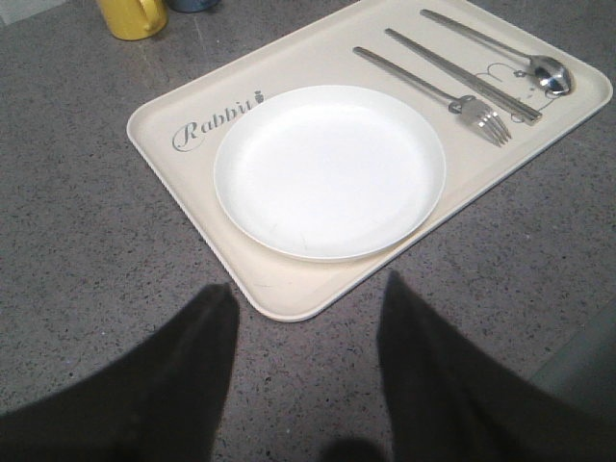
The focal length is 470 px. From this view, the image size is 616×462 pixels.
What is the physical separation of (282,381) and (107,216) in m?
0.199

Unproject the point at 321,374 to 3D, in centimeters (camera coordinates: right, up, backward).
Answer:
(0.8, -10.4, -29.8)

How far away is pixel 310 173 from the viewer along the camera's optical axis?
393 mm

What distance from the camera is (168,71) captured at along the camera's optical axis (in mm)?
493

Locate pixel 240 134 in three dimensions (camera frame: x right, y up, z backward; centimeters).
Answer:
(-5.9, 6.5, -40.6)

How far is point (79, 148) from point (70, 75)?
0.380ft

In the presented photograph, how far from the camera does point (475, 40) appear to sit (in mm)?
487

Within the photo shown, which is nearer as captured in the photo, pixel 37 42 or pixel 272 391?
pixel 272 391

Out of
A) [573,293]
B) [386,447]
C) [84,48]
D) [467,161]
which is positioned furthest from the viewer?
[84,48]

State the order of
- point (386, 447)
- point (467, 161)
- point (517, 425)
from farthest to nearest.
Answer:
point (467, 161) → point (386, 447) → point (517, 425)

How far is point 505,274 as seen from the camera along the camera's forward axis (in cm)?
33.1

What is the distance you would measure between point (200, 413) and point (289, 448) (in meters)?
0.208

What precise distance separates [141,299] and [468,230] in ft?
0.801

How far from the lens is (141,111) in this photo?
439 mm

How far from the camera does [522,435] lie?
6.3 centimetres

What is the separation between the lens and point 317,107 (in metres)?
0.435

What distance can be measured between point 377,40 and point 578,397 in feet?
1.221

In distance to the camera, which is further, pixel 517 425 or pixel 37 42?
pixel 37 42

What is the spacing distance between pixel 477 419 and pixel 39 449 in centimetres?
5.9

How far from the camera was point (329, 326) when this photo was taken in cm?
31.6

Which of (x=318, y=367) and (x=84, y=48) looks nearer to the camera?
(x=318, y=367)

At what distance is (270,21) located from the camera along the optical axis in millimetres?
536

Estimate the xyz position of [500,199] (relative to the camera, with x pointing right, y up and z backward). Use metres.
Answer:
(0.149, 0.008, -0.369)
